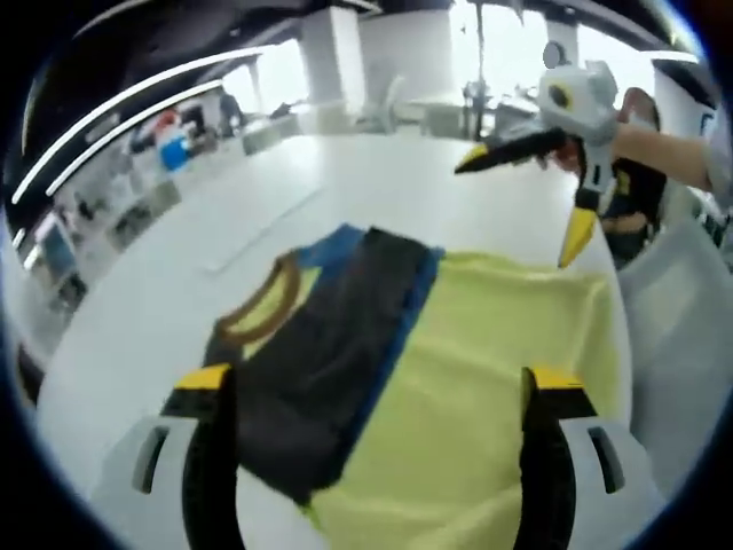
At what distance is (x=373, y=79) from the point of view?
396.3 cm

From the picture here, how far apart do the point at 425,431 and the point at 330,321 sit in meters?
0.141

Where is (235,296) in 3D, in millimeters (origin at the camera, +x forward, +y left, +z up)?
(290, 190, -37)

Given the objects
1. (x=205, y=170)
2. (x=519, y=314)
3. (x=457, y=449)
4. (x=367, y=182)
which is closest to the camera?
(x=457, y=449)

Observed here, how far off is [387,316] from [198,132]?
4601 millimetres

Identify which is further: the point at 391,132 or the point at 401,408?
the point at 391,132

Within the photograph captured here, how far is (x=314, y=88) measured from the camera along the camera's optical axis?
3535mm

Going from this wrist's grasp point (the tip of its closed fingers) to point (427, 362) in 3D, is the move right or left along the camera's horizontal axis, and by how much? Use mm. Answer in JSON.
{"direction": "right", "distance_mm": 49}

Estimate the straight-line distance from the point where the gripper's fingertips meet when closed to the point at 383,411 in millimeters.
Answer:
83

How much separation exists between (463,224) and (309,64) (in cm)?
482.4

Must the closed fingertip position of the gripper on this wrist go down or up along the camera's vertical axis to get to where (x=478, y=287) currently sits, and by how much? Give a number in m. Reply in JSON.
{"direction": "up", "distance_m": 0.030}

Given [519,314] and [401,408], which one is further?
[519,314]

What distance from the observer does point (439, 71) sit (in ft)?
11.126

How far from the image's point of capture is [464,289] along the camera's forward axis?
0.256 meters

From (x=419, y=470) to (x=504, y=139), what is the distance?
12.72 inches

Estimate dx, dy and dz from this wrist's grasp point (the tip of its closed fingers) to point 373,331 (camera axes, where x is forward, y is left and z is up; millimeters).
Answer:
(103, -1, -9)

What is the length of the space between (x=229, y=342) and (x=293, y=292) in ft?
0.324

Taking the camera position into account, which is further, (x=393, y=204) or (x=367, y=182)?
(x=367, y=182)

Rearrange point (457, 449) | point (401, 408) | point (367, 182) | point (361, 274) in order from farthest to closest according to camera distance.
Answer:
point (367, 182) → point (361, 274) → point (401, 408) → point (457, 449)

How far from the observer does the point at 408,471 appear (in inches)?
5.27

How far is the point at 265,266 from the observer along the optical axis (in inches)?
12.84

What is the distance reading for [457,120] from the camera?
73.56 inches

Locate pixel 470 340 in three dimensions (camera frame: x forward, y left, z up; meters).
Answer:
(0.211, -0.089, -0.068)

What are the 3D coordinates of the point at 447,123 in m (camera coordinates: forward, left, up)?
(1.932, -0.672, 1.370)

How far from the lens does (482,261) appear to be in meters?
0.277

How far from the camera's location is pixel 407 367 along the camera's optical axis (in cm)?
20.1

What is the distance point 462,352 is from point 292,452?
0.170 meters
